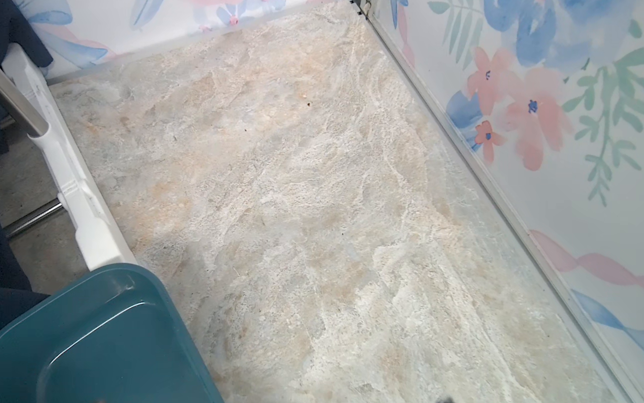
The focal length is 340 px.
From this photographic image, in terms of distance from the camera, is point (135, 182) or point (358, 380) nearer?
point (358, 380)

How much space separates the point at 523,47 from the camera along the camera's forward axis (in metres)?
0.36

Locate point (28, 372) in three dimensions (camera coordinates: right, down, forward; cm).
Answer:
(-26.1, 14.2, 25.9)

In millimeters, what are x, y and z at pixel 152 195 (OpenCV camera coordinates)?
(-201, -6, 376)

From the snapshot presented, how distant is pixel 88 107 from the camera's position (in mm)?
434

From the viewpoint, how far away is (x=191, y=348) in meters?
0.25

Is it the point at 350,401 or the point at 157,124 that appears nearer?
the point at 350,401

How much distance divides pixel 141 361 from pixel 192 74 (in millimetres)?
361

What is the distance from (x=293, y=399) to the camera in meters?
0.29

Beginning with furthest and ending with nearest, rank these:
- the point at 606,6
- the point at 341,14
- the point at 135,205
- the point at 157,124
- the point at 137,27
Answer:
the point at 341,14 > the point at 137,27 > the point at 157,124 > the point at 135,205 > the point at 606,6

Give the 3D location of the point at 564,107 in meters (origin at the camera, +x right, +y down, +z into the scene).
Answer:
(0.216, -0.077, 0.342)

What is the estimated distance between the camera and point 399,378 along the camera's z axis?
1.008 ft

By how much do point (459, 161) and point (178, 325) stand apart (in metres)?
0.37

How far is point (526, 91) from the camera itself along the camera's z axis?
374 mm

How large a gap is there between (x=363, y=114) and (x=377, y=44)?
136 mm

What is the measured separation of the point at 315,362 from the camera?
306 millimetres

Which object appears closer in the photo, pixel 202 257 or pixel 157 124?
pixel 202 257

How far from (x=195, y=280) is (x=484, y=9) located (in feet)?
1.32

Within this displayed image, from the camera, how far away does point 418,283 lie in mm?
353

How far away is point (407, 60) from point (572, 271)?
1.081 feet

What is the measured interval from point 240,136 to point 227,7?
23.0 centimetres

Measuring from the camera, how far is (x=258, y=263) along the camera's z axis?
0.35m

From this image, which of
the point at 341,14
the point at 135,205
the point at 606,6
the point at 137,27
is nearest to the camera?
the point at 606,6
